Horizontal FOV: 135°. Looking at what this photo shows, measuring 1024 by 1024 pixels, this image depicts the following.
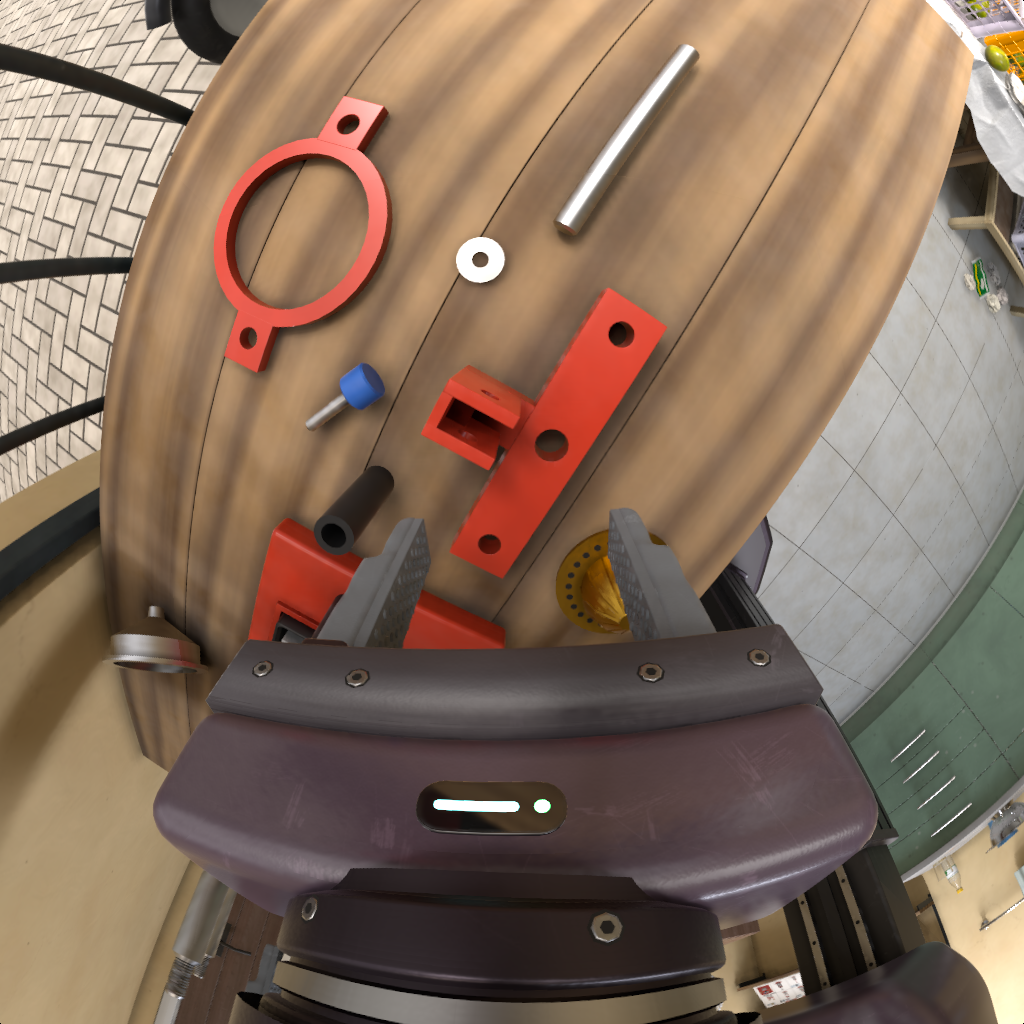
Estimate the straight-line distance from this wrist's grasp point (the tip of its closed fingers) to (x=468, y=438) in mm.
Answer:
58

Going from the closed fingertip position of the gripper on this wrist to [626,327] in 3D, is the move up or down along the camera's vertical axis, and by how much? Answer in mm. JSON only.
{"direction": "up", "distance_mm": 106}

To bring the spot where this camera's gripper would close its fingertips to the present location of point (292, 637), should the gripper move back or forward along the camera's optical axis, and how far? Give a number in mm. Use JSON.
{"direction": "forward", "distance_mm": 100}

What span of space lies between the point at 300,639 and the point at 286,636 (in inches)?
0.40

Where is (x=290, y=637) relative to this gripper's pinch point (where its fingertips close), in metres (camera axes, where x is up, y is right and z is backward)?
(-0.076, -0.153, -0.099)

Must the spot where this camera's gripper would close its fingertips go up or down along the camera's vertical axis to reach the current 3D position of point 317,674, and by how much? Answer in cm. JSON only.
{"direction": "down", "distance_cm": 2.0}

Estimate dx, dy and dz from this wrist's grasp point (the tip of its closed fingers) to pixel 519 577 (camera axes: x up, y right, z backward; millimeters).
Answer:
(-33, 3, -117)

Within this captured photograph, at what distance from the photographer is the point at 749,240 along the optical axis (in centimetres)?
18.6

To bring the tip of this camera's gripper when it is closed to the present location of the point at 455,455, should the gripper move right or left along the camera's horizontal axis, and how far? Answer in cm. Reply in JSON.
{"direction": "left", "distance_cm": 3.4}

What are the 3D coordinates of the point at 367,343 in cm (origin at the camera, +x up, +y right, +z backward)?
(9.3, -8.0, -22.1)

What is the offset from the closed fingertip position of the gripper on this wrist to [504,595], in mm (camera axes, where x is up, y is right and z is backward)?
(-46, -7, -123)

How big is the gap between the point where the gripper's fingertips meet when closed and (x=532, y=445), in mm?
76

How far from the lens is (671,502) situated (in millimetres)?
255

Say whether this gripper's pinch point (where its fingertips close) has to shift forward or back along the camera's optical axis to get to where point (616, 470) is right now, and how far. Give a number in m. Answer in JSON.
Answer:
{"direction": "forward", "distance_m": 0.084}

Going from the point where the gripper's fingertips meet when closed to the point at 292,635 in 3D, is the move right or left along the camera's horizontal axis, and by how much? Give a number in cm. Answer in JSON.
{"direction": "left", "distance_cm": 15.3}

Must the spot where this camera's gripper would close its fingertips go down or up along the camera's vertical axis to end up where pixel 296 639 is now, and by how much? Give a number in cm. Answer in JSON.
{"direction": "down", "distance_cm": 7.8}

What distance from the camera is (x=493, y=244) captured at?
7.67 inches

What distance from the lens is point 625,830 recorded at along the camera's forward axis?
0.042m
